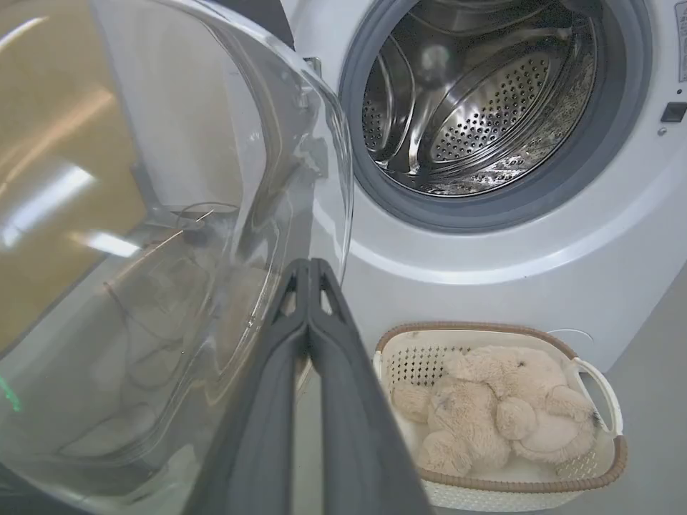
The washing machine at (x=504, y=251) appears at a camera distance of 522 millimeters.
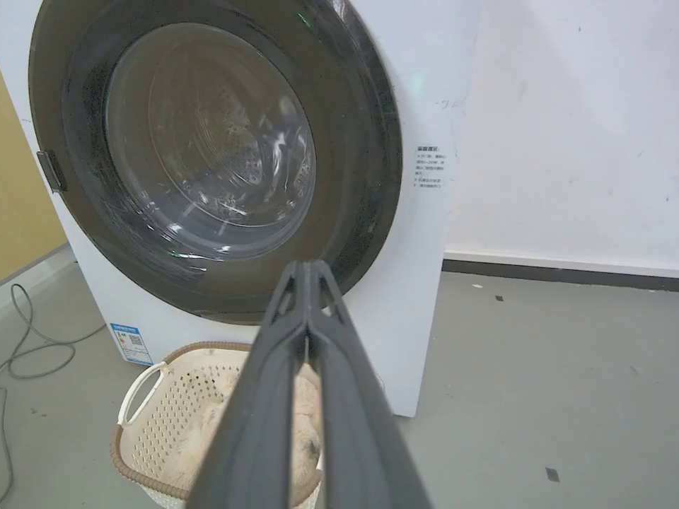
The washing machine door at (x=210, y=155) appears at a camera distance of 486 millimeters.
